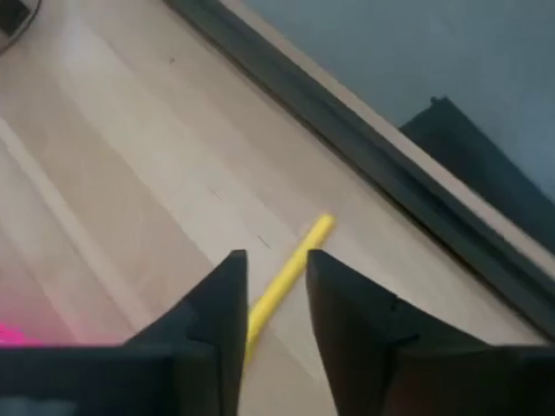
Give me the range from the camera to the spot at 134,118. Measure in centimeters.
It's 24.8cm away.
More than 10cm between the camera and the black frame rail at 420,197? Reply YES or NO.
YES
Tell me if the pencil at 295,258 is nearer to the camera than 17cm. Reply YES or NO.
NO
Distance of the spot at 397,123 from the lens? Measure in centimeters.
That's 22.7cm.
Where along the depth axis is the spot at 385,216, counting from the camera? Measure in centimeters.
Around 21.9cm.
distance from camera to the spot at 482,279? Measure in centimeters.
I'd say 20.7cm.
